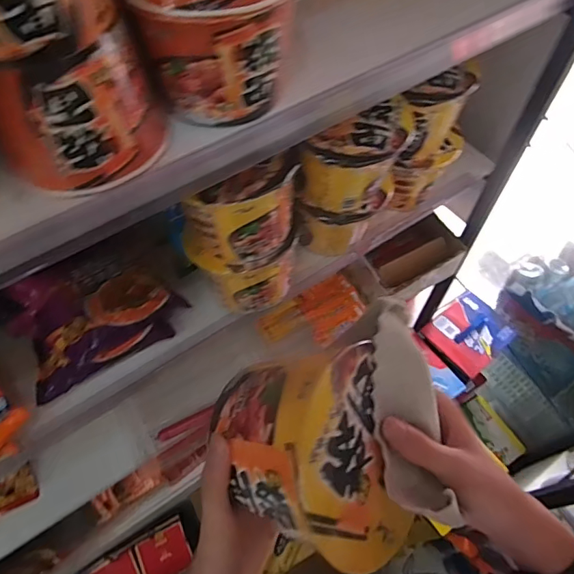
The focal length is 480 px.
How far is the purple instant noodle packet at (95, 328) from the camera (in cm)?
61.0
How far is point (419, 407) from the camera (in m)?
0.320
